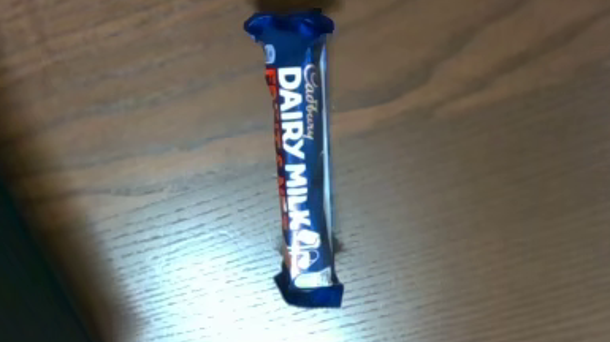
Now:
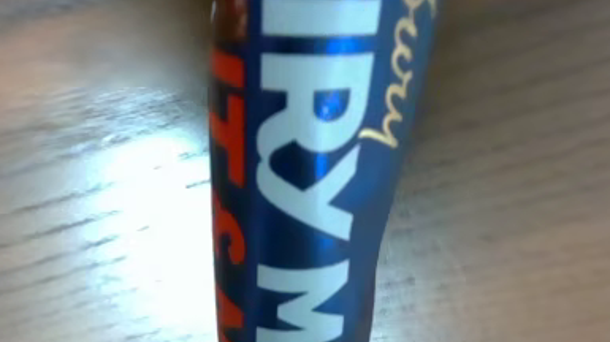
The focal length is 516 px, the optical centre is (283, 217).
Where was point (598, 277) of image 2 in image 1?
[408, 230]
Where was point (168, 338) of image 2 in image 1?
[243, 261]
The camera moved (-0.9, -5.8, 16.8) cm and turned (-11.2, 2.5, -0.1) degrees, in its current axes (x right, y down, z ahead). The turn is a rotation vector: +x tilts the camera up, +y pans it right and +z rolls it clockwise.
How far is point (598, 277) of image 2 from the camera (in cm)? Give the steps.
In image 1: (408, 230)
Lens distortion: small
With the camera's turn undone = (408, 230) rotated by (11.2, -2.5, 0.1) degrees = (386, 129)
Shift in x = 386 - 598 = -212 px
Pixels from centre = 386 - 283 = 103 px
Depth = (focal length * move right - pixels from centre * move ahead) / shift = (516 * (-0.9) - 103 * 16.8) / (-212) = (-464.4 - 1730.4) / (-212) = -2194.8 / (-212) = 10.4 cm
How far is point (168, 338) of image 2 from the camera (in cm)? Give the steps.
In image 1: (243, 261)
Lens distortion: small
With the camera's turn undone = (243, 261) rotated by (11.2, -2.5, 0.1) degrees = (220, 160)
Shift in y = 160 - 338 = -178 px
Pixels from centre = 160 - 217 = -57 px
Depth = (focal length * move down - pixels from centre * move ahead) / shift = (516 * (-5.8) - (-57) * 16.8) / (-178) = (-2992.8 - (-957.6)) / (-178) = -2035.2 / (-178) = 11.4 cm
